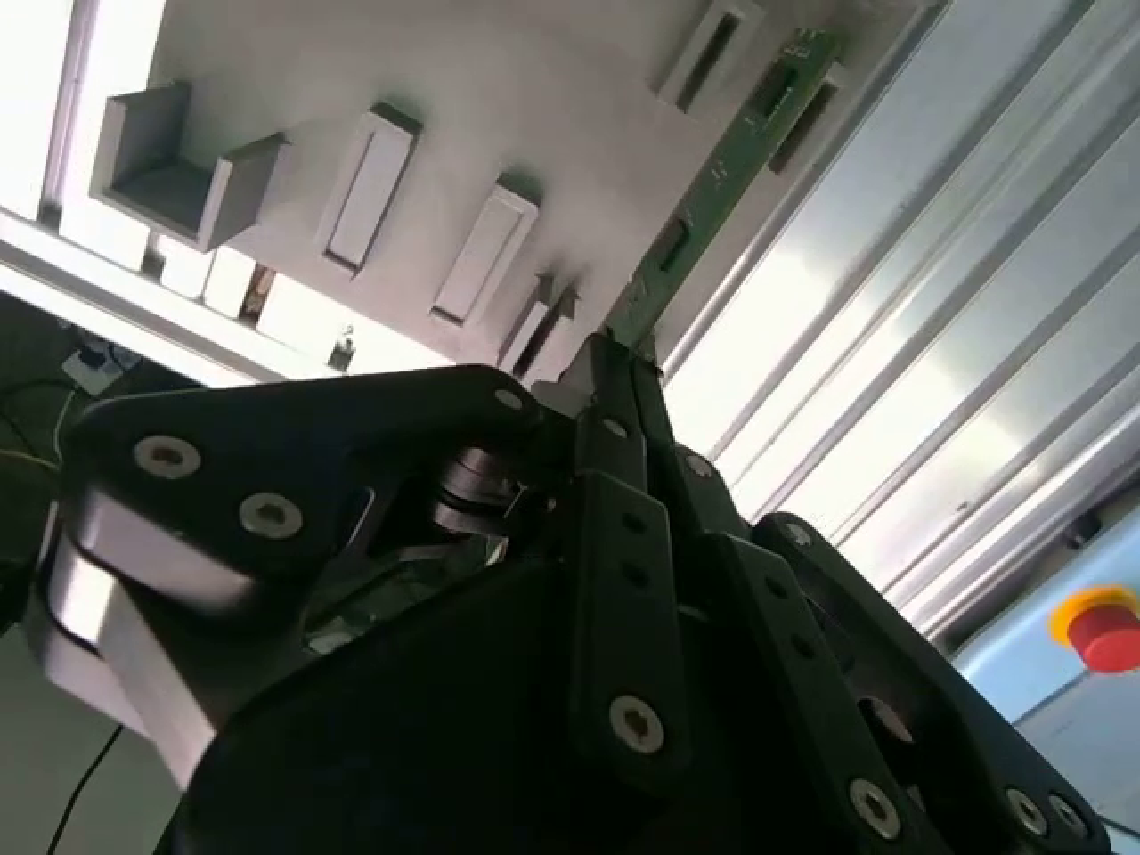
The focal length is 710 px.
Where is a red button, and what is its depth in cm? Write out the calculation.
Pixel: (1107, 631)
Endpoints: (1104, 604), (1104, 672)
Span in pixels = 672 − 604 = 68 px
Physical span ≈ 2.9 cm
Distance = focal length × physical span ÷ span in pixels = 710 × 2.9 ÷ 68 = 30.3 cm
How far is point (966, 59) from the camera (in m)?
0.230
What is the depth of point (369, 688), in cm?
6.4
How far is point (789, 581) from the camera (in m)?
0.100
